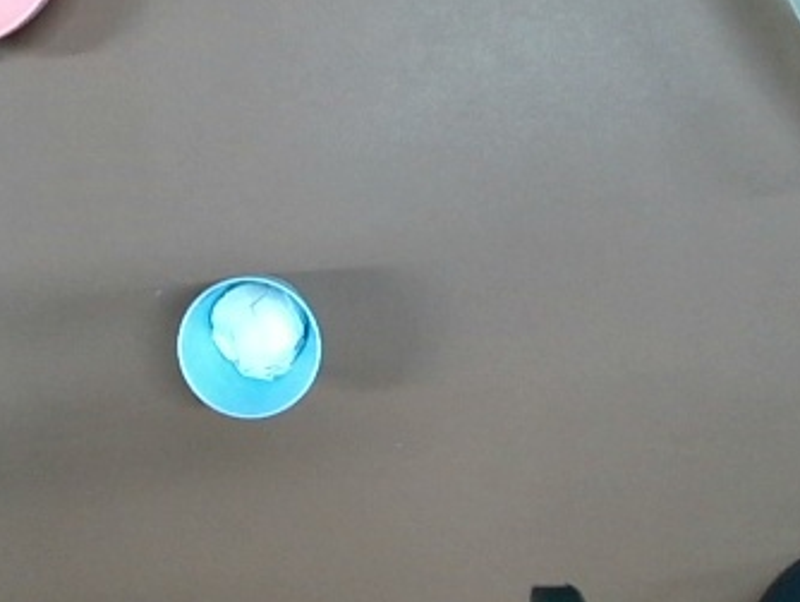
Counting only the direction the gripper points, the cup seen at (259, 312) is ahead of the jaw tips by 40 cm.
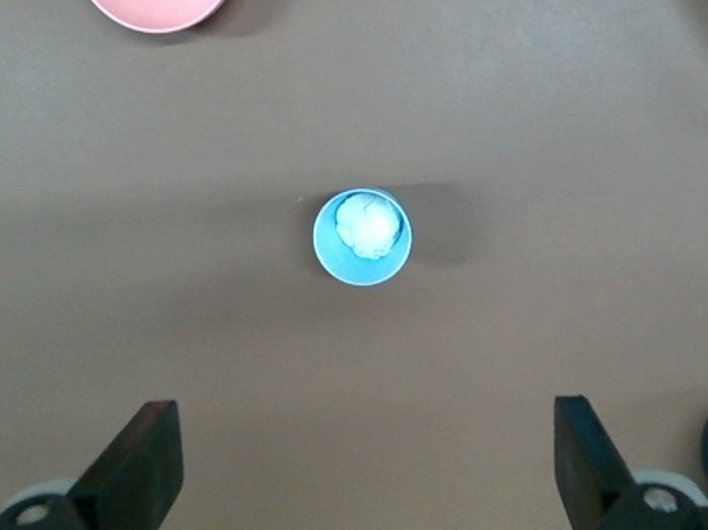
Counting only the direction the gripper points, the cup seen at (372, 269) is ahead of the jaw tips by 38 cm.
